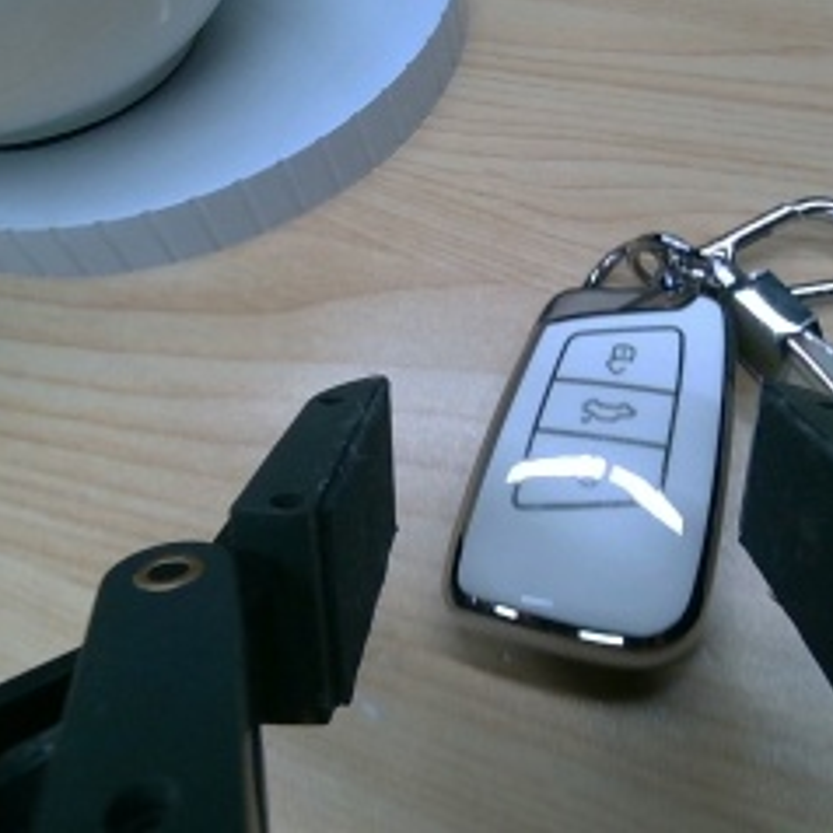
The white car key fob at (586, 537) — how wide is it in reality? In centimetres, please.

3.8

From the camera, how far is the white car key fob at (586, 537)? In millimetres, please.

115

